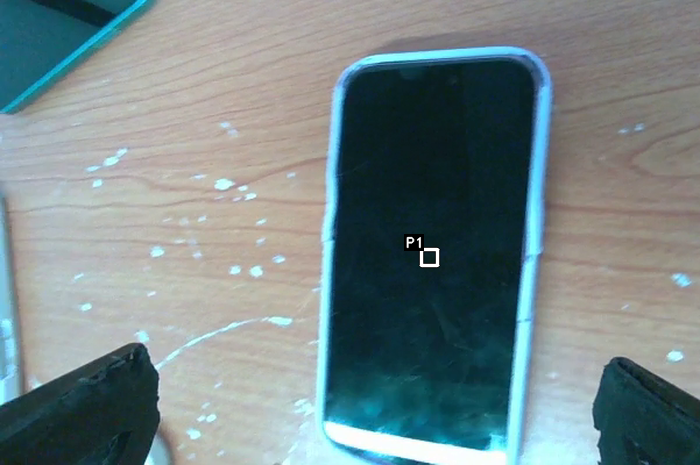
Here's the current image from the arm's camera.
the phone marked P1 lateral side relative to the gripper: Right.
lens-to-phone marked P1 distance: 15.6 cm.
